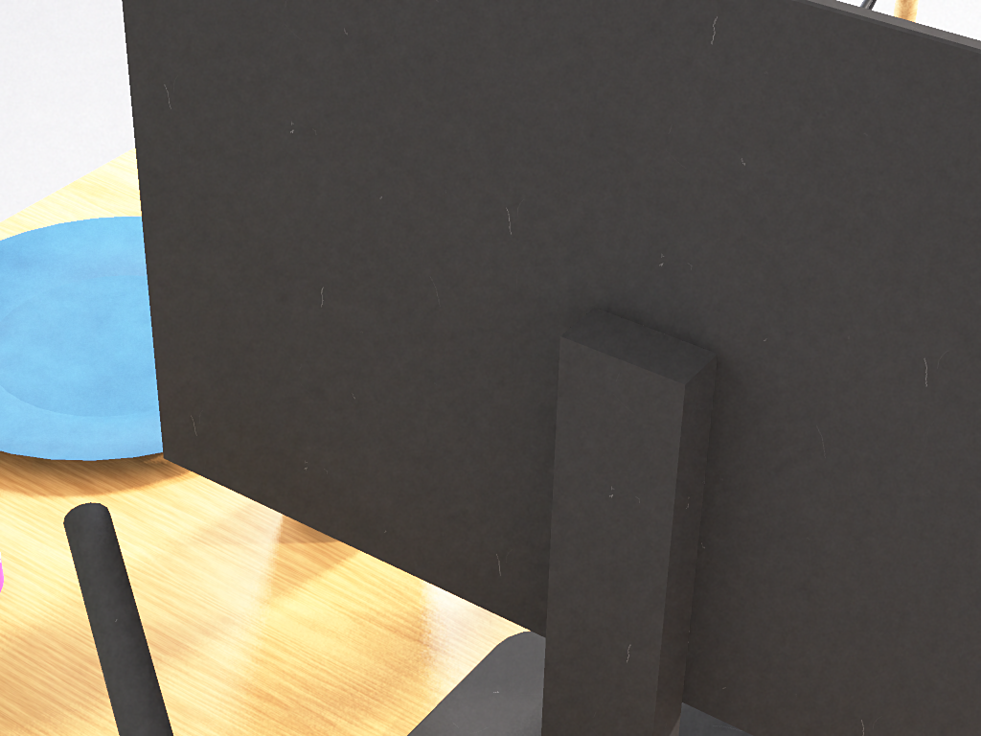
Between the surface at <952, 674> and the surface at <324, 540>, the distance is 0.425 meters.
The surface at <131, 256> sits 1.329 meters from the camera.
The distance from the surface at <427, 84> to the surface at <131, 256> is 0.578 meters.
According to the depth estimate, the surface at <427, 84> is 0.792 meters from the camera.
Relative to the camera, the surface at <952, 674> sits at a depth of 0.782 meters.
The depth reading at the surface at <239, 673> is 1.024 meters.
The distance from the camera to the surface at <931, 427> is 0.732 meters.
